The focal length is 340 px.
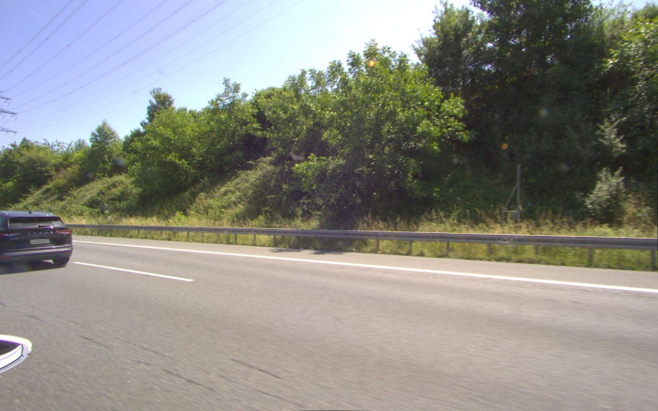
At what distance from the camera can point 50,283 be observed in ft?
24.0

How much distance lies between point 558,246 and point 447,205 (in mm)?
6334

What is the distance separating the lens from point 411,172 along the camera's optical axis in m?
16.2

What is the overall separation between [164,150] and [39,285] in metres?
23.9

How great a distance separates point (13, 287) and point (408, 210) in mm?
14550

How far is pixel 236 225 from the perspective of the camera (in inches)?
825

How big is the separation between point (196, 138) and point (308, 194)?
12.5 metres

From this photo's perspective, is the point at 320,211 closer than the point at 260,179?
Yes

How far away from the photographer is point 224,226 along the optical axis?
1827 cm

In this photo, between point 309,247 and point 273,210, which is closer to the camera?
point 309,247

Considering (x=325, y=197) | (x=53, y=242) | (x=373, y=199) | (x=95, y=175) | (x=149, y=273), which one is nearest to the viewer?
(x=149, y=273)

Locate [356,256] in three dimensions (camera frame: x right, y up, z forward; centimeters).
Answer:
(93, -151, 1176)

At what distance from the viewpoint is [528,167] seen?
583 inches

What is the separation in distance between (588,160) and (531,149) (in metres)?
2.23

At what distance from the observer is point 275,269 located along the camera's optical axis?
29.5 feet

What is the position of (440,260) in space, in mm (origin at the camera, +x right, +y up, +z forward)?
(3608, -1504, 10920)

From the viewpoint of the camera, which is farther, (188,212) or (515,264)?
(188,212)

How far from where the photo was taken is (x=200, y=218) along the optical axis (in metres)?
23.4

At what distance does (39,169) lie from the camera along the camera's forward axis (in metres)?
52.3

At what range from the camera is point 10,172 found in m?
57.5

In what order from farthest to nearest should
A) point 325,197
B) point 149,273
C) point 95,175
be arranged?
1. point 95,175
2. point 325,197
3. point 149,273

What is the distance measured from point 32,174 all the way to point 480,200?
64.1 metres

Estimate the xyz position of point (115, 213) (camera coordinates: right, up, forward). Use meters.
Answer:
(-19.14, -0.12, 30.11)
